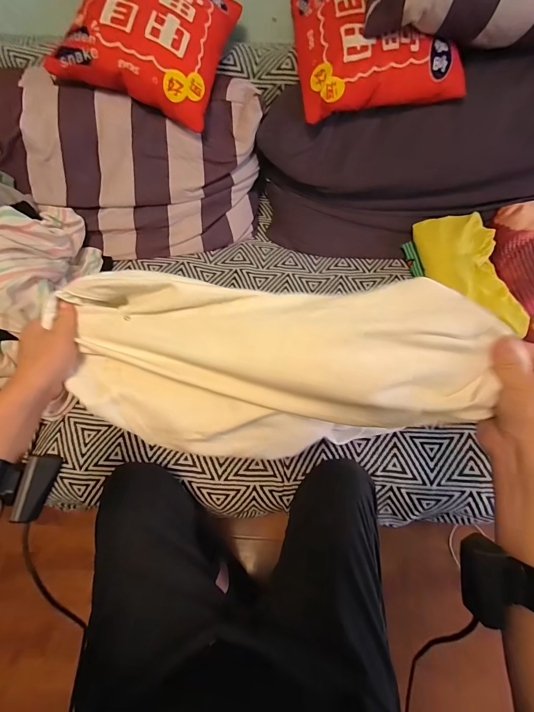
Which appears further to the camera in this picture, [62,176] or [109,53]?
[62,176]

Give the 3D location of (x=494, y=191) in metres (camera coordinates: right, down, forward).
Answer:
(0.579, -0.418, 0.815)

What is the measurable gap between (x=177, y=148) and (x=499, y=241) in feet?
2.798

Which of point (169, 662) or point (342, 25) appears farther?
point (342, 25)

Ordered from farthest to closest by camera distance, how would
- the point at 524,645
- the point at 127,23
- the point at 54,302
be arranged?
the point at 127,23, the point at 54,302, the point at 524,645

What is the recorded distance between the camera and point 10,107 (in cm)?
75.8

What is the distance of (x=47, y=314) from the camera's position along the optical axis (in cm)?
41.4

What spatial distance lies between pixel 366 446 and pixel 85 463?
1.876ft

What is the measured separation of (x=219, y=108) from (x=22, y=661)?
56.65 inches

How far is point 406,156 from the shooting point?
31.10 inches

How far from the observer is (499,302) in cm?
72.1

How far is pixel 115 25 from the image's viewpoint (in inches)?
26.62

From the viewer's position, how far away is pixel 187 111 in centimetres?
74.5

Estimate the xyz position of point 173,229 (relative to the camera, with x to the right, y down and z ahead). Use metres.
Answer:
(-0.257, -0.345, 0.878)

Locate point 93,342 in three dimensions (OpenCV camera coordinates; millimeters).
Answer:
(-234, -19, 433)

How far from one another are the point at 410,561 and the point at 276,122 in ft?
3.845

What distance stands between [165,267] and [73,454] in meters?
0.510

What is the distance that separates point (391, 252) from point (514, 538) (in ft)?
2.597

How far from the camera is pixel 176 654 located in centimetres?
43.6

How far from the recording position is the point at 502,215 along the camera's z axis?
2.809ft

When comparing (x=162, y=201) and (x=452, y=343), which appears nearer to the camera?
(x=452, y=343)

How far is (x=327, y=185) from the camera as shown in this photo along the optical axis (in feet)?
2.854

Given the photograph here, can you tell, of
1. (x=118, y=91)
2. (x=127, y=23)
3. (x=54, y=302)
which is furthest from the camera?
(x=118, y=91)
